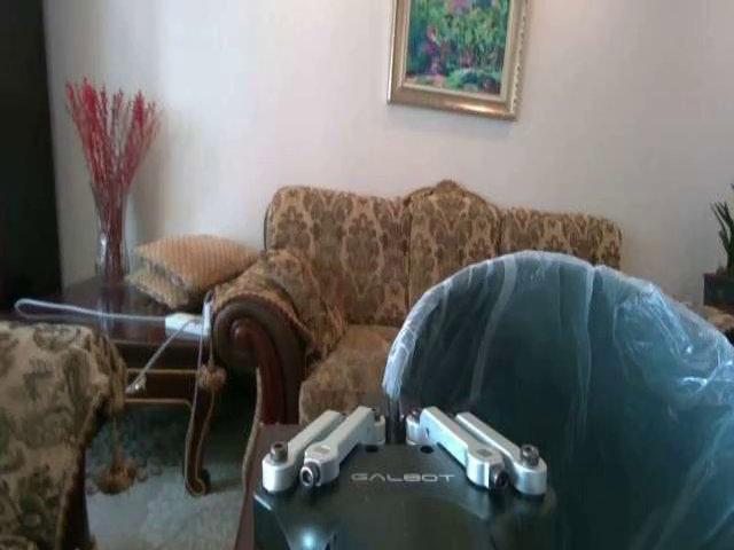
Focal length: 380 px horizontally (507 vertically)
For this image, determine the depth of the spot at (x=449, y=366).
28 cm
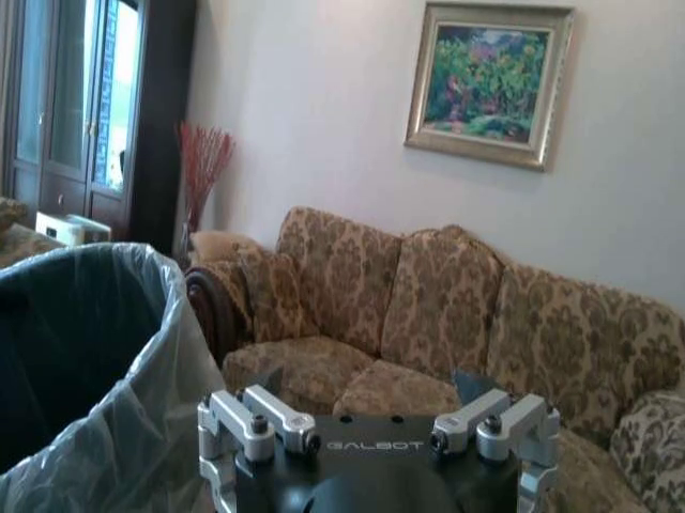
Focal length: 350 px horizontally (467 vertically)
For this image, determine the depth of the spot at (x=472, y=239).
197 cm
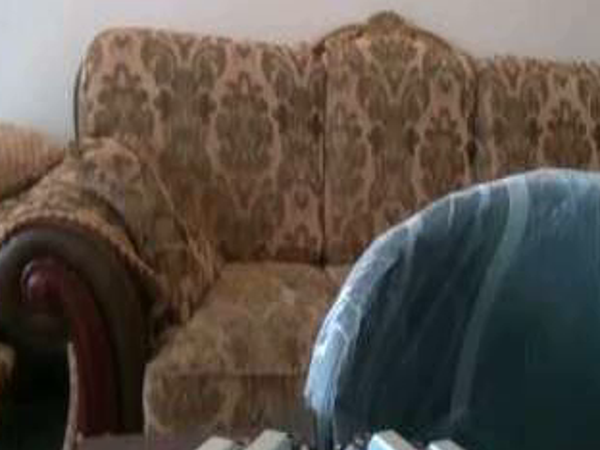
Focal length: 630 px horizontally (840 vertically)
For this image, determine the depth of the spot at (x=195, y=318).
150 cm
